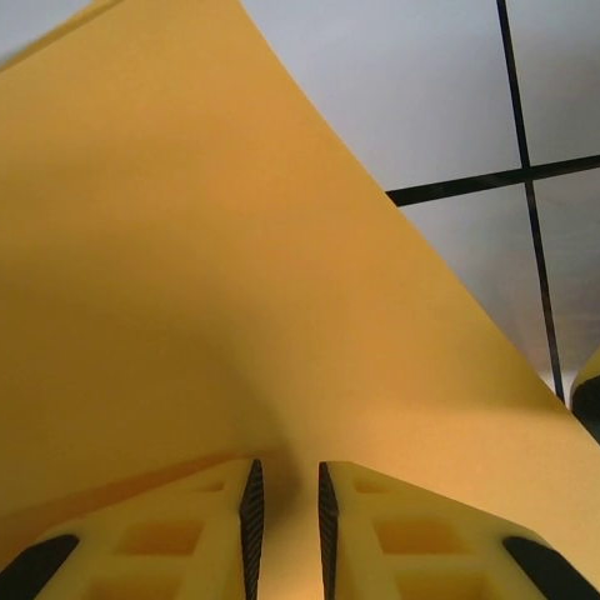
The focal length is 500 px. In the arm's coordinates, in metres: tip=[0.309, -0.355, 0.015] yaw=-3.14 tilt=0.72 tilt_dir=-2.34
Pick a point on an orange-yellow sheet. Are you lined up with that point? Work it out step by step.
Orange-yellow sheet: at (174, 275)
Spot straight below the gripper: (279, 476)
Gap right in the image ≈ -0.022 m
Gap up in the image ≈ 0.039 m
Image right, in the arm's axes = (cos(yaw), sin(yaw)) = (cos(-3.14), sin(-3.14)) = (-1.000, -0.002)
Image up, in the arm's axes = (-sin(yaw), cos(yaw)) = (0.002, -1.000)
Move = gap right × image right + gap up × image up = -0.022 × (-1.000, -0.002) + 0.039 × (0.002, -1.000) = (0.022, -0.039) m
New position = tip + move = (0.309, -0.355) + (0.022, -0.039) = (0.331, -0.394) m
Distance to move = √(0.022² + (-0.039)²) = 0.045 m
Lined up (within 0.02 m)? 0.045 ≥ 0.02, so no
